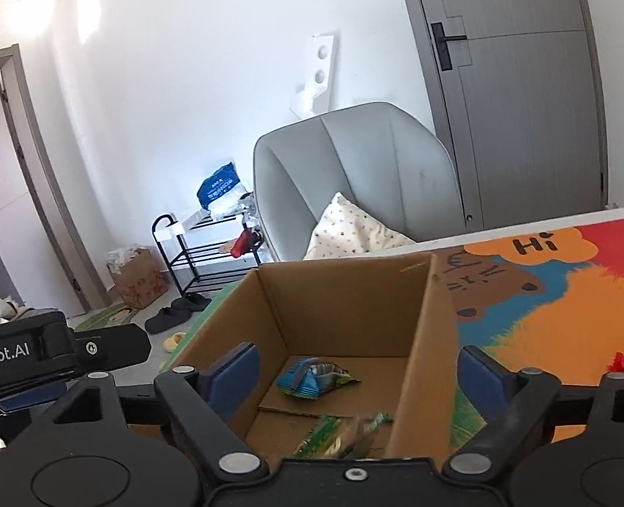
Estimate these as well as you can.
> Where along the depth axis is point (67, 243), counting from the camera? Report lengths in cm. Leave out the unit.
239
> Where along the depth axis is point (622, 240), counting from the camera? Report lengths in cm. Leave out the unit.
36
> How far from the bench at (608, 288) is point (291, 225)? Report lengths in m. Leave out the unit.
0.63
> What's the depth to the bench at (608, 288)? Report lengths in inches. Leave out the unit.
12
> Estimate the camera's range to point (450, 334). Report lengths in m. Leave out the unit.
0.26
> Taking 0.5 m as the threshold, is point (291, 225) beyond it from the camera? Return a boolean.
True
